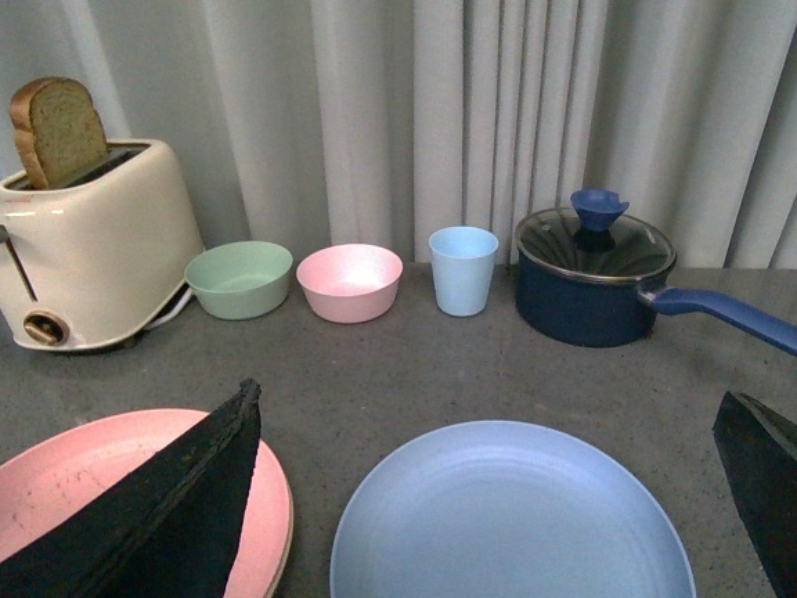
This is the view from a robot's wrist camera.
Question: If the gripper moves 20 inches in the direction it points, is it still short of the blue plate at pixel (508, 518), or not? Yes or no?
Answer: no

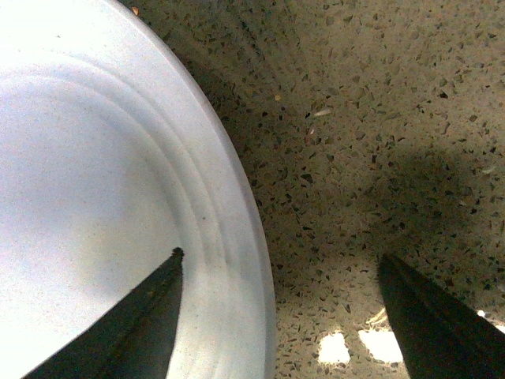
Question: If the gripper moves 2 inches in the direction it points, is it still short of the pale plate at pixel (95, 198), or not? Yes or no?
Answer: no

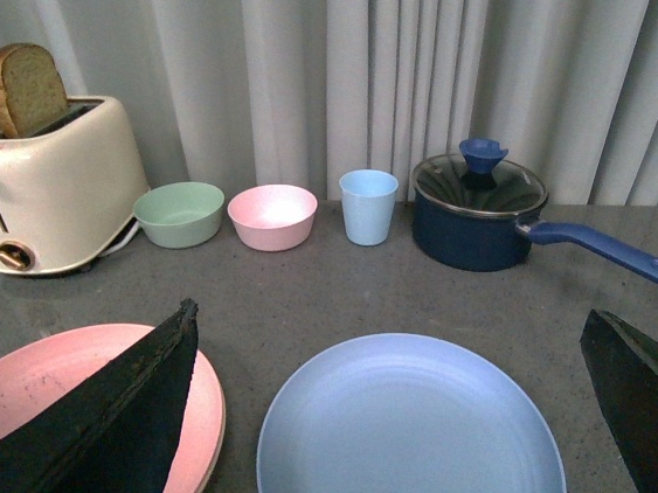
Question: If the gripper moves 10 inches in the direction it points, is it still short of the light blue plate at pixel (408, 424), or not? Yes or no?
Answer: no

